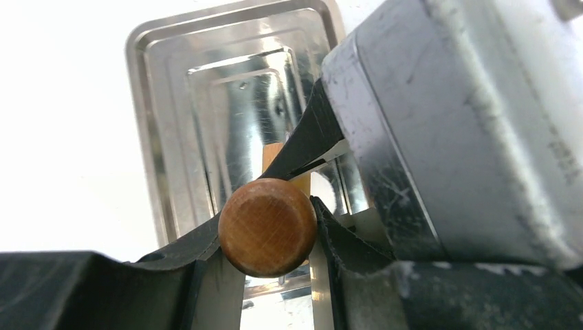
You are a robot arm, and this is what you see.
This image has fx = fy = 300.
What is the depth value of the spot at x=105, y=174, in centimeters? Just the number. 35.3
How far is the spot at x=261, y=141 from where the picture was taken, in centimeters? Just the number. 35.4
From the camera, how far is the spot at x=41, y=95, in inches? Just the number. 14.3
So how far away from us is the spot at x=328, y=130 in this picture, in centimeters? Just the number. 10.4
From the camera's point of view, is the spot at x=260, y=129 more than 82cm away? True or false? false
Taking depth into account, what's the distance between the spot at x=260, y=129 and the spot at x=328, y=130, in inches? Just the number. 10.2
